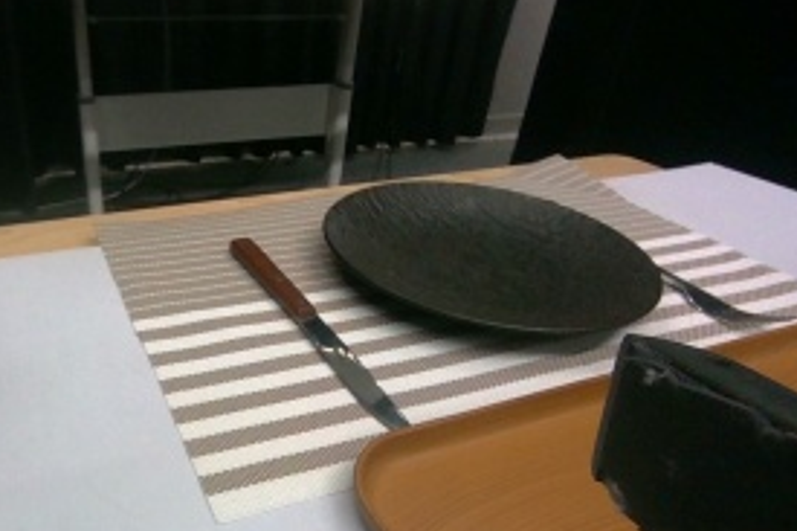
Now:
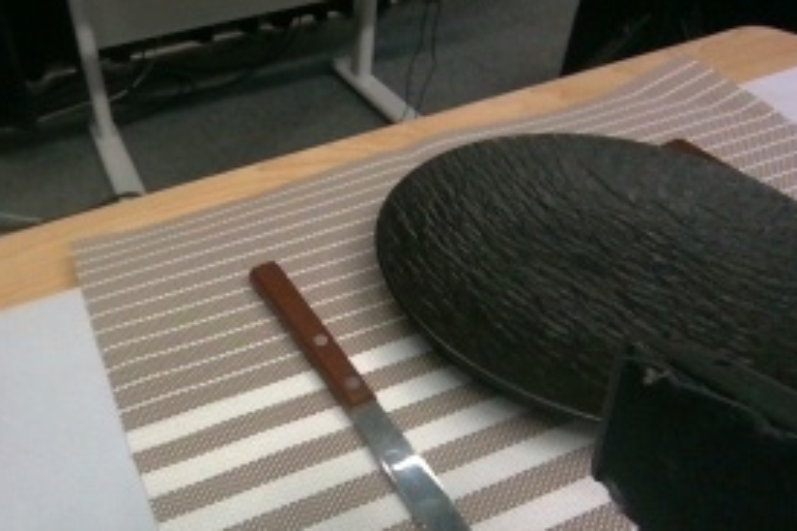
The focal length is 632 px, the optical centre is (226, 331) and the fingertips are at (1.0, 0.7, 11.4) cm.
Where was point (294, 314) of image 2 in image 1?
[261, 264]
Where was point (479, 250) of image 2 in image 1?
[399, 243]
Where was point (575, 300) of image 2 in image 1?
[463, 274]
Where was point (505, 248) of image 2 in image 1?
[417, 243]
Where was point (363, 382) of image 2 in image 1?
[309, 303]
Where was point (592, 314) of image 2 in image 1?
[472, 282]
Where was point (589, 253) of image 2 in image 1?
[475, 252]
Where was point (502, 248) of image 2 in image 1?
[414, 243]
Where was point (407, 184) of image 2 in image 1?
[349, 199]
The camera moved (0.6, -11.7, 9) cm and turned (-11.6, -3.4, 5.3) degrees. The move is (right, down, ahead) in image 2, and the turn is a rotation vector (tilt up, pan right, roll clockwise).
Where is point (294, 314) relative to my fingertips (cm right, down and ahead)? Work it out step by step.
Same point in image 1: (261, 264)
Lens distortion: small
With the camera's turn undone = (261, 264) rotated by (11.6, 3.4, -5.3) degrees = (288, 124)
Shift in y = 124 − 314 = -190 px
Pixels from centre = 124 − 331 = -207 px
Depth = (focal length × move down − pixels from centre × move ahead) / shift = (632 × (-11.7) − (-207) × 9) / (-190) = (-7394.4 − (-1863)) / (-190) = -5531.4 / (-190) = 29.1 cm
Right of the camera = (x − centre x) × depth / focal length = (294 − 226) × 29.1 / 632 = 3.1 cm
Down from the camera = (y − centre y) × depth / focal length = (314 − 331) × 29.1 / 632 = -0.8 cm
Offset = (right, down, depth) − fingertips = (3.1, -0.8, 29.1) − (1.0, 0.7, 11.4) = (2.1, -1.5, 17.7) cm
Between the fingers? no
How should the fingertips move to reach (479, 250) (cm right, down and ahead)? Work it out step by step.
Same point in image 1: (399, 243)
Lens distortion: small
With the camera's turn undone = (399, 243) rotated by (11.6, 3.4, -5.3) degrees = (435, 85)
Shift in y = 85 − 250 = -165 px
Pixels from centre = 85 − 331 = -246 px
Depth = (focal length × move down − pixels from centre × move ahead) / shift = (632 × (-11.7) − (-246) × 9) / (-165) = (-7394.4 − (-2214)) / (-165) = -5180.4 / (-165) = 31.4 cm
Right of the camera = (x − centre x) × depth / focal length = (479 − 226) × 31.4 / 632 = 12.6 cm
Down from the camera = (y − centre y) × depth / focal length = (250 − 331) × 31.4 / 632 = -4.0 cm
Offset = (right, down, depth) − fingertips = (12.6, -4.0, 31.4) − (1.0, 0.7, 11.4) = (11.6, -4.7, 20.0) cm
Between the fingers? no
